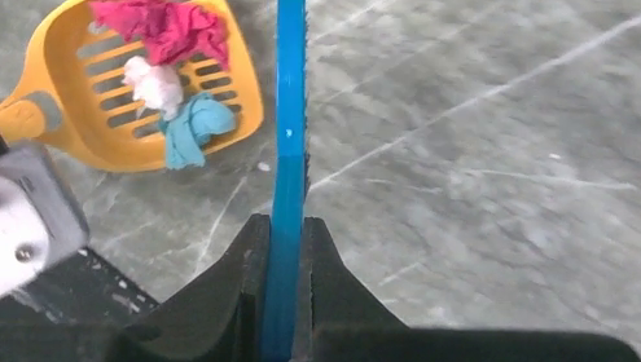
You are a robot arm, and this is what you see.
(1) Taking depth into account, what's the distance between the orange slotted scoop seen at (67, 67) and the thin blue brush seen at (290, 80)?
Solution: Straight line: 8.2 in.
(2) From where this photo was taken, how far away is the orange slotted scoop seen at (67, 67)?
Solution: Its depth is about 12.2 in.
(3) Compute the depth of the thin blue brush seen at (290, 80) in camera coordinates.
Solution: The camera is 6.1 in from the thin blue brush seen at (290, 80).
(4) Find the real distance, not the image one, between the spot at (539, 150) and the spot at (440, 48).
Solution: 3.2 in or so.
